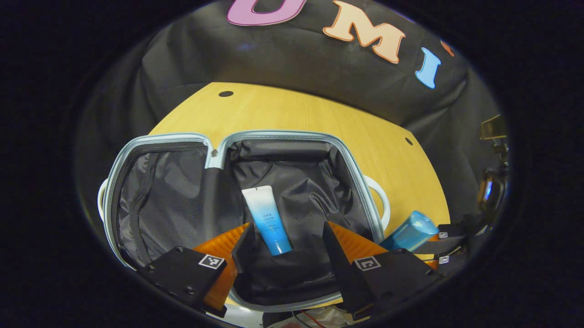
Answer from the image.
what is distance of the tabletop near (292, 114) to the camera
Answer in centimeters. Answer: 43.1 centimeters
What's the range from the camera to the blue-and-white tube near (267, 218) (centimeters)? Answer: 20.2 centimeters
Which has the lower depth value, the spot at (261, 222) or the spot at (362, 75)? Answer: The spot at (261, 222)
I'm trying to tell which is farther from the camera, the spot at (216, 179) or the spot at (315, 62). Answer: The spot at (315, 62)
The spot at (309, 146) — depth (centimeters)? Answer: 27.4 centimeters
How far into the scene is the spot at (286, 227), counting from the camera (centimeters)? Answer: 22.0 centimeters
